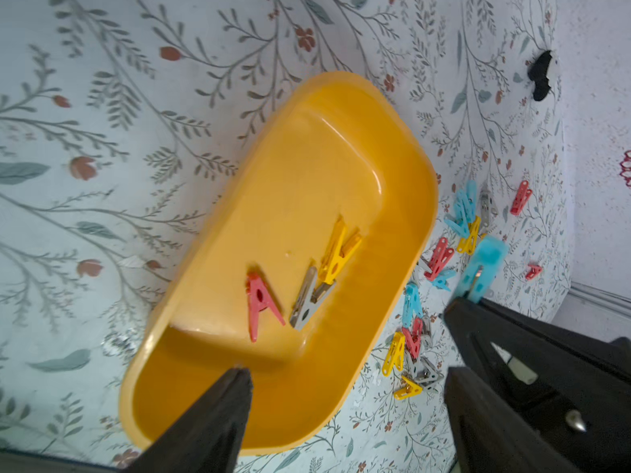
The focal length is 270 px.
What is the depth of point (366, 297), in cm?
25.6
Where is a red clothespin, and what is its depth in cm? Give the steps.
Position in the image: (525, 191)
Edge pixels: (515, 215), (528, 183)
Apparent size = √((528 - 515)² + (215 - 183)²) = 35 px
True size ≈ 5.7 cm
Distance = focal length × true size / apparent size = 270 × 5.7 / 35 = 44.0 cm
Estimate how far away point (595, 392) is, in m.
0.105
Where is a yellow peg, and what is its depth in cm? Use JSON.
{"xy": [393, 359], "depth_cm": 35.8}
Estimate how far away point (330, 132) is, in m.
0.227
